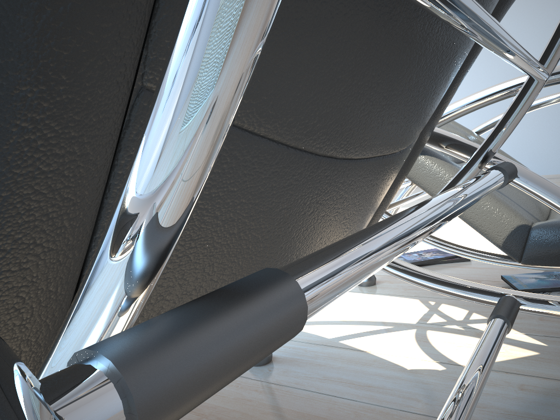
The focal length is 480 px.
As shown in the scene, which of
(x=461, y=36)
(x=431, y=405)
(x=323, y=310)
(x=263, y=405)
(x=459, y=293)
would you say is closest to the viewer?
(x=461, y=36)

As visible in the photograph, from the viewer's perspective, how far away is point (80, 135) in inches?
8.7

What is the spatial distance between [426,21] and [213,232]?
214mm

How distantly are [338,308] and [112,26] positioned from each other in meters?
1.60

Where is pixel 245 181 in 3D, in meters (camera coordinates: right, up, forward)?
(-0.02, 0.02, 0.32)

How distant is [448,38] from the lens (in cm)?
40

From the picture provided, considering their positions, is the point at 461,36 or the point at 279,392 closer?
the point at 461,36

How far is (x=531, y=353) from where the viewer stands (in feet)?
4.02

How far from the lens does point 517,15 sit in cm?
509

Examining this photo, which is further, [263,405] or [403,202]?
[403,202]

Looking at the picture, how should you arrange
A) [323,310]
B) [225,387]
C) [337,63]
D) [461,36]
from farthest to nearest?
[323,310]
[225,387]
[461,36]
[337,63]

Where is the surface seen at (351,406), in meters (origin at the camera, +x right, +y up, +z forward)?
(0.16, -0.43, 1.06)

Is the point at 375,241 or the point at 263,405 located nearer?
the point at 375,241

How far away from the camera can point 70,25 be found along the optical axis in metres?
0.19

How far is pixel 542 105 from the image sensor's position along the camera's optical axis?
5.04 ft

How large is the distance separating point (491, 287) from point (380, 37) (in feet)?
1.91

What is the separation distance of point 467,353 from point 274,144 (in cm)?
114

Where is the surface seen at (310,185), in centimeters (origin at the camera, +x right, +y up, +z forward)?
(2, 2, 37)

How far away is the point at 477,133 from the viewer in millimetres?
1652

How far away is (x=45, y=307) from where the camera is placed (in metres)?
0.27

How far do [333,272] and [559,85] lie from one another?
18.7 feet

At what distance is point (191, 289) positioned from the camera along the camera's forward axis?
1.17ft

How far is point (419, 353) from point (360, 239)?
3.74 ft
